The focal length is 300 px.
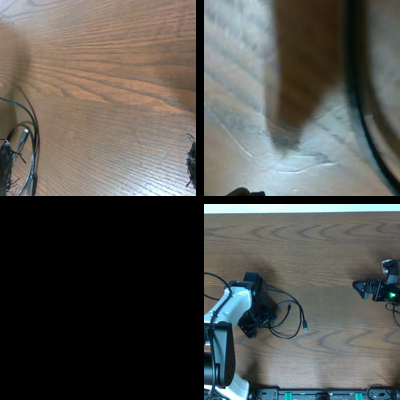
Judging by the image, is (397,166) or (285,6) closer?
(285,6)

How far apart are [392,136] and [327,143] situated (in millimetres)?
22

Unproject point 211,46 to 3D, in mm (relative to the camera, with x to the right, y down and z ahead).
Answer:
(-24, -14, 89)

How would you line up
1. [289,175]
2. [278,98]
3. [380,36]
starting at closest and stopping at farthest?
1. [380,36]
2. [278,98]
3. [289,175]

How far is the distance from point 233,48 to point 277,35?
0.045 ft

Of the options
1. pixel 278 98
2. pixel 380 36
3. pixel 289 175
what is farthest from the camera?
pixel 289 175

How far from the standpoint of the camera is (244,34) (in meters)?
0.084

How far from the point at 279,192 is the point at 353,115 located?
0.052m

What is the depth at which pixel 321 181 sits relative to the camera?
113 mm

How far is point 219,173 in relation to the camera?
124 mm

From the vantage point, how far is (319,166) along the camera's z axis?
0.108m

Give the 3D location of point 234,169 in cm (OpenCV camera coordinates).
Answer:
(-2.4, 2.7, 12.0)

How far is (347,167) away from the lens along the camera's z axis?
105mm

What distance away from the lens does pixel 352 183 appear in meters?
0.109

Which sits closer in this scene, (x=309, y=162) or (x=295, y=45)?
(x=295, y=45)

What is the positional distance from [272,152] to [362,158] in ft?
0.103

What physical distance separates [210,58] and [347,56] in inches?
1.52

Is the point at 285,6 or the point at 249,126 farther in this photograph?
the point at 249,126

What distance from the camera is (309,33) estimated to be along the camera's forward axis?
0.078m

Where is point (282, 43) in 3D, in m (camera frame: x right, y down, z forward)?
(-0.005, -0.014, 0.082)

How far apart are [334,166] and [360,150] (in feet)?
0.044

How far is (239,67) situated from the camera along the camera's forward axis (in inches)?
3.56

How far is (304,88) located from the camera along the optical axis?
0.089m
